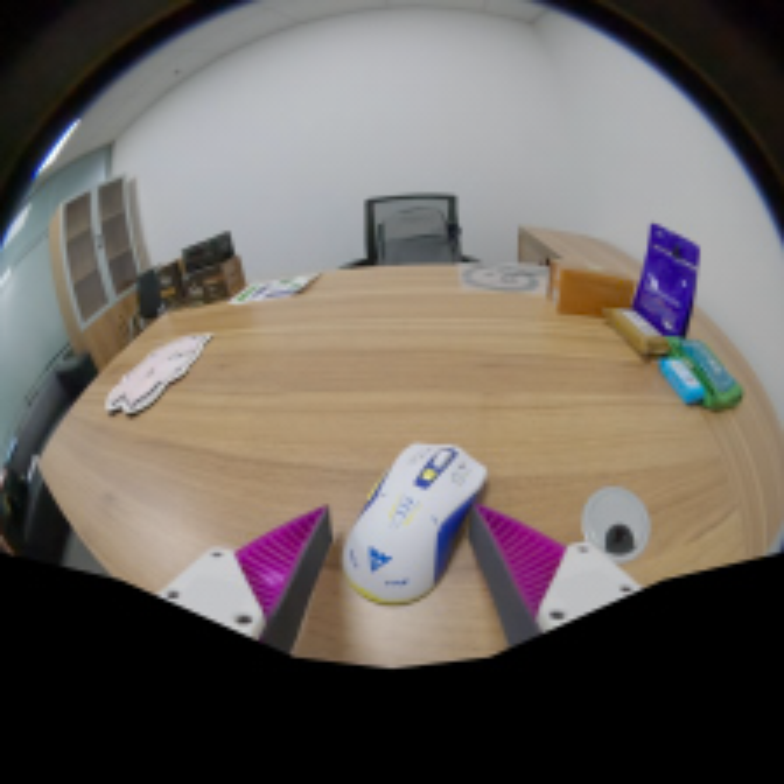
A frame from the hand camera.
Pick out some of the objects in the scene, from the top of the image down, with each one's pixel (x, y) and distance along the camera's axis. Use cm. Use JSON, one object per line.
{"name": "black office chair", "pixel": [418, 229], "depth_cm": 113.7}
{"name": "black office chair", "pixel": [148, 288], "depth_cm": 168.3}
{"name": "pink cartoon mouse pad", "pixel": [145, 383], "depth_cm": 37.1}
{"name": "white computer mouse", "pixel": [400, 540], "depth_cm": 15.2}

